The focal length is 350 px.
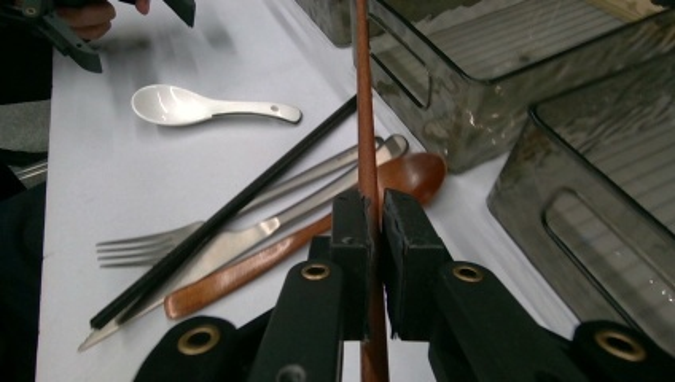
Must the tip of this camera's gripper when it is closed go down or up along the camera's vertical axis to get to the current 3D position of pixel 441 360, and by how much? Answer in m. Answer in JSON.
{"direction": "down", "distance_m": 0.027}

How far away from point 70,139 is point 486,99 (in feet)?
1.056

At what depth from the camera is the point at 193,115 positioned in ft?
0.900

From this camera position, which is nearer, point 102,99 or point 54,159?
point 54,159

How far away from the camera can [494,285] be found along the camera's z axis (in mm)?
64

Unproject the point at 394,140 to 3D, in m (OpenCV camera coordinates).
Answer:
(0.040, -0.035, 0.244)

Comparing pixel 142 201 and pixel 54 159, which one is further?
pixel 54 159

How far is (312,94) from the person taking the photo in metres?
0.292

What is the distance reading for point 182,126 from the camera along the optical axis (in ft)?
0.936

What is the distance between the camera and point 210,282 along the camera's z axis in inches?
7.72

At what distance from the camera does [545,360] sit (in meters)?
0.047

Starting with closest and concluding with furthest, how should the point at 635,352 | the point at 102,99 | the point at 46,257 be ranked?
the point at 635,352 < the point at 46,257 < the point at 102,99

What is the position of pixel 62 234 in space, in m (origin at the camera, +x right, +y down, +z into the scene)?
(-0.186, 0.030, 0.232)

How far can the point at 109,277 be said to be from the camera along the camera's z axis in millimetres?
210

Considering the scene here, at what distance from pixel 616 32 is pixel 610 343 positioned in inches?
7.79

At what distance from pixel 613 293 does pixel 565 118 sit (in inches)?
3.34

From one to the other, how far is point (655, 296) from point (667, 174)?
13.1cm

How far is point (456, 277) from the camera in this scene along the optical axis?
6.7cm

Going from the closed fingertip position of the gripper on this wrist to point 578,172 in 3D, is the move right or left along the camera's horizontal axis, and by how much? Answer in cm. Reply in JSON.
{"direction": "right", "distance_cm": 8.9}

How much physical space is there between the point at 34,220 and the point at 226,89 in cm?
22.2

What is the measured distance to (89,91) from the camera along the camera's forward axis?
0.327m

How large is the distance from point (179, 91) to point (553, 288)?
302 mm

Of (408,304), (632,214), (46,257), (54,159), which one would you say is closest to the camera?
(408,304)

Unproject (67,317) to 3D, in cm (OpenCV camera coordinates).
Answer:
(-15.5, 7.3, 19.8)

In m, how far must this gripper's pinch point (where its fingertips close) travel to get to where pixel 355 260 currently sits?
0.042

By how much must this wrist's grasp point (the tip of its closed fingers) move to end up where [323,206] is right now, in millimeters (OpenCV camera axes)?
(-17, 3, 112)

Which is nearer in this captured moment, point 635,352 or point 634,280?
point 635,352
